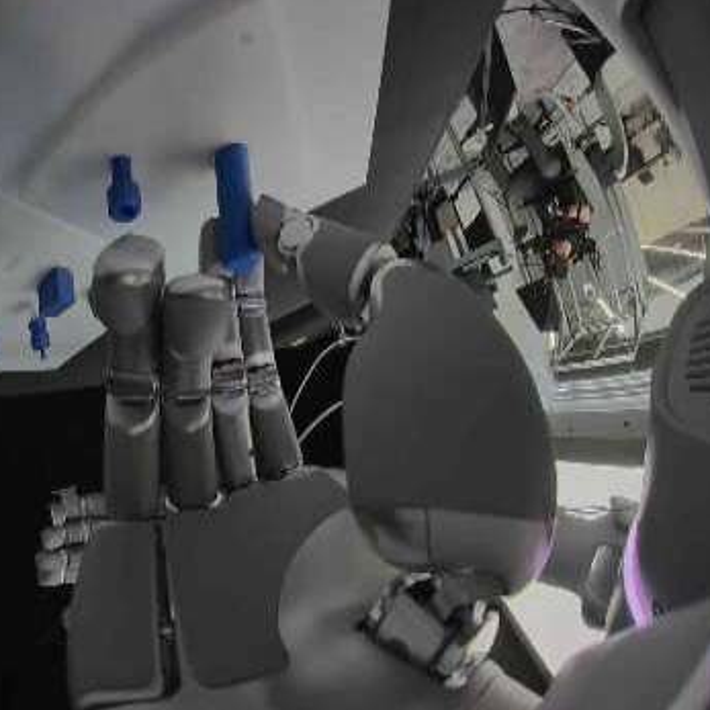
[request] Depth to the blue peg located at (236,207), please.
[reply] 9.7 centimetres
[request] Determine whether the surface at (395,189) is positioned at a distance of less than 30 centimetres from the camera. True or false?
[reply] true
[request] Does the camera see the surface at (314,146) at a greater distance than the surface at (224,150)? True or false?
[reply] true
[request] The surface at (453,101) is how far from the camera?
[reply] 15.3 centimetres
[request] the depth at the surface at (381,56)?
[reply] 9.5 centimetres
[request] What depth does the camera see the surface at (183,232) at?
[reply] 14.0 centimetres
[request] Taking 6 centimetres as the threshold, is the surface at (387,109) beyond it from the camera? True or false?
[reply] true
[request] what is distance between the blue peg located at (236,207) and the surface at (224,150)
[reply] 2.4 centimetres
